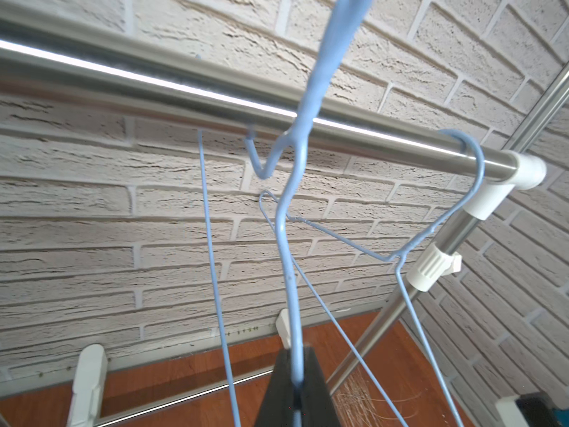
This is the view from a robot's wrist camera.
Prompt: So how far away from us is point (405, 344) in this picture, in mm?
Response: 643 mm

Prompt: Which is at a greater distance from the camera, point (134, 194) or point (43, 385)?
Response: point (43, 385)

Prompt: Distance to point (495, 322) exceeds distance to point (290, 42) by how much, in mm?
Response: 276 mm

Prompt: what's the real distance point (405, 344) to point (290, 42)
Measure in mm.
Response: 723 mm

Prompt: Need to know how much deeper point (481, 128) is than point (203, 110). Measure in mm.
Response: 366 mm

